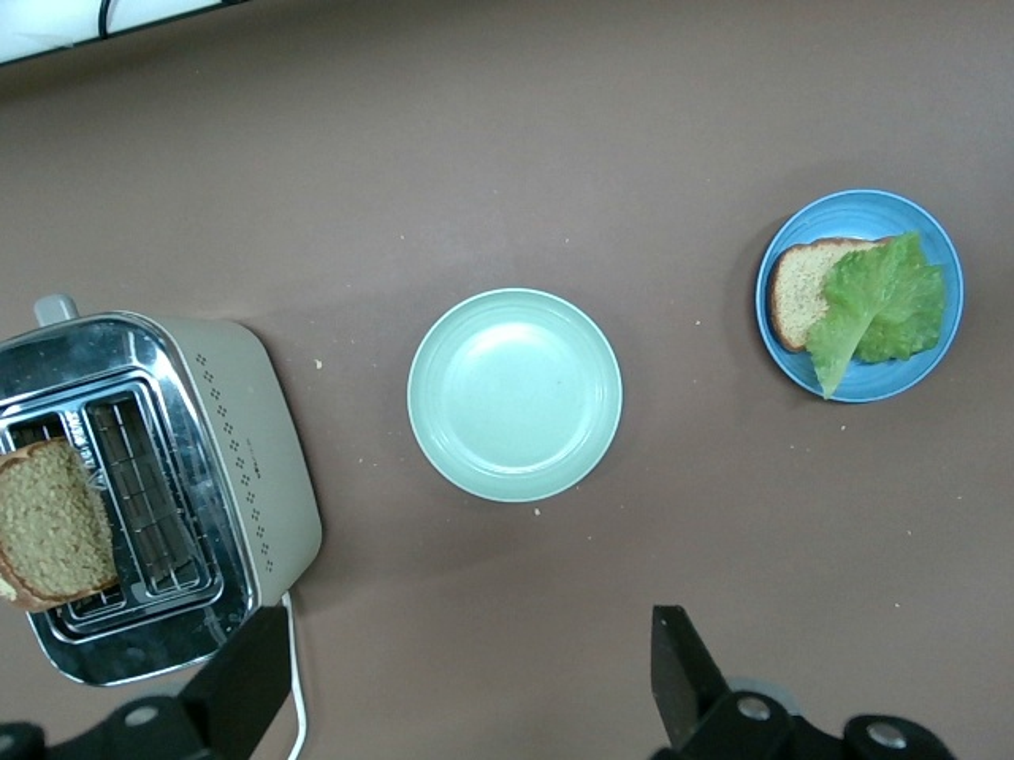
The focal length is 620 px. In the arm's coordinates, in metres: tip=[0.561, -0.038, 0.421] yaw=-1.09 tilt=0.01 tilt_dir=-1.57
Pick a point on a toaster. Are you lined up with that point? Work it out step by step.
Toaster: at (170, 407)
Where the gripper would land: (499, 411)
Error right in the picture: about -0.216 m
Error up in the picture: about 0.031 m
Picture right, in the arm's axes = (cos(yaw), sin(yaw)) = (cos(-1.09), sin(-1.09)) = (0.462, -0.887)
Picture up, in the arm's axes = (-sin(yaw), cos(yaw)) = (0.887, 0.462)
Move = error right * picture right + error up * picture up = -0.216 * (0.462, -0.887) + 0.031 * (0.887, 0.462) = (-0.072, 0.206) m
Target = tip + move = (0.561, -0.038) + (-0.072, 0.206) = (0.489, 0.168) m
Distance to move = sqrt((-0.072)^2 + 0.206^2) = 0.218 m
Lined up (within 0.02 m)? 0.218 >= 0.02, so no
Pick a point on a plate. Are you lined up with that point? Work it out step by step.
Plate: at (515, 388)
Where the gripper would land: (499, 411)
Error right in the picture: about 0.016 m
Error up in the picture: about 0.022 m
Picture right, in the arm's axes = (cos(yaw), sin(yaw)) = (cos(-1.09), sin(-1.09)) = (0.462, -0.887)
Picture up, in the arm's axes = (-sin(yaw), cos(yaw)) = (0.887, 0.462)
Move = error right * picture right + error up * picture up = 0.016 * (0.462, -0.887) + 0.022 * (0.887, 0.462) = (0.027, -0.004) m
Target = tip + move = (0.561, -0.038) + (0.027, -0.004) = (0.588, -0.042) m
Distance to move = sqrt(0.027^2 + (-0.004)^2) = 0.027 m
Lined up (within 0.02 m)? 0.027 >= 0.02, so no
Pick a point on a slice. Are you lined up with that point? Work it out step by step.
Slice: at (54, 523)
Where the gripper would land: (499, 411)
Error right in the picture: about -0.290 m
Error up in the picture: about -0.043 m
Picture right, in the arm's axes = (cos(yaw), sin(yaw)) = (cos(-1.09), sin(-1.09)) = (0.462, -0.887)
Picture up, in the arm's axes = (-sin(yaw), cos(yaw)) = (0.887, 0.462)
Move = error right * picture right + error up * picture up = -0.290 * (0.462, -0.887) + (-0.043) * (0.887, 0.462) = (-0.172, 0.237) m
Target = tip + move = (0.561, -0.038) + (-0.172, 0.237) = (0.389, 0.199) m
Distance to move = sqrt((-0.172)^2 + 0.237^2) = 0.293 m
Lined up (within 0.02 m)? 0.293 >= 0.02, so no
